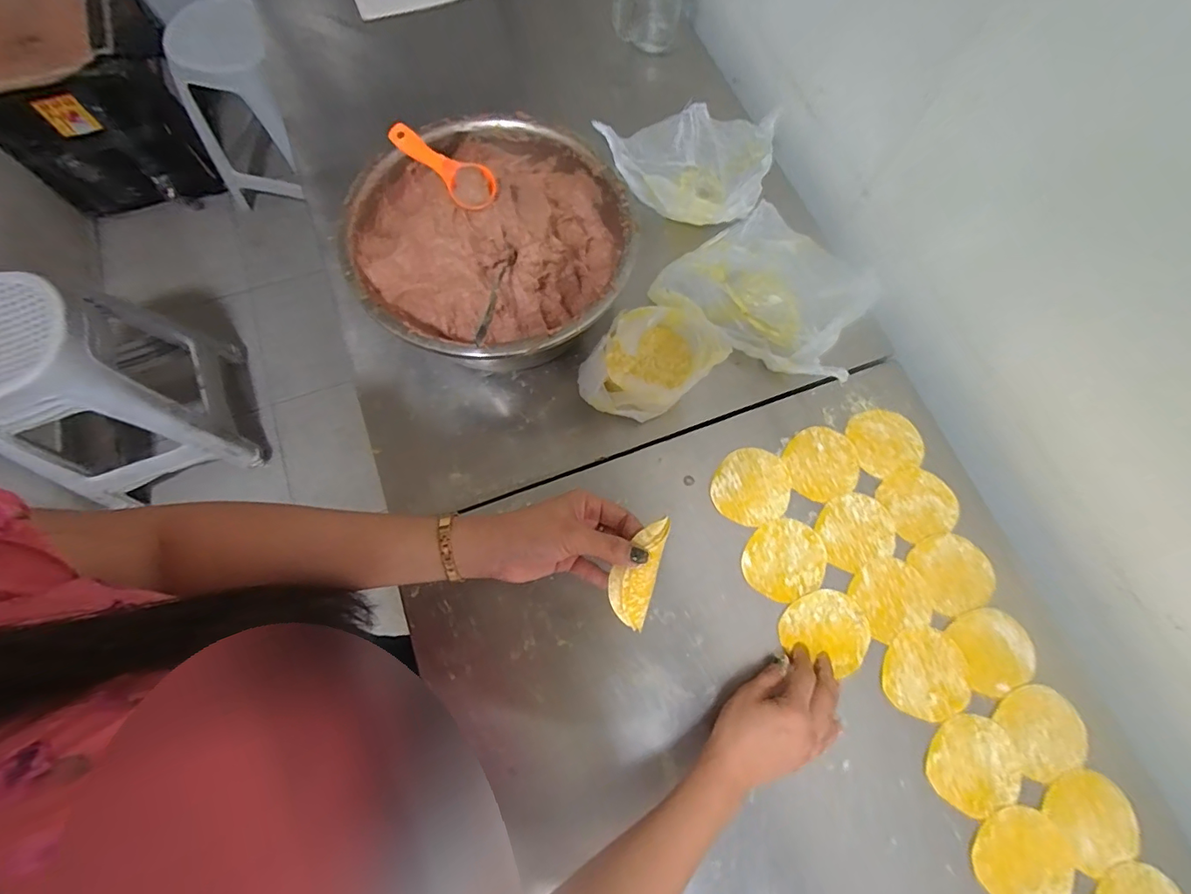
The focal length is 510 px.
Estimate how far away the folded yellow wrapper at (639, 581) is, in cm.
37.9
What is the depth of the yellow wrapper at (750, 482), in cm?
55.1
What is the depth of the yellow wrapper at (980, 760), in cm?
47.3
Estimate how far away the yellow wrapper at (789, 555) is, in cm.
52.7
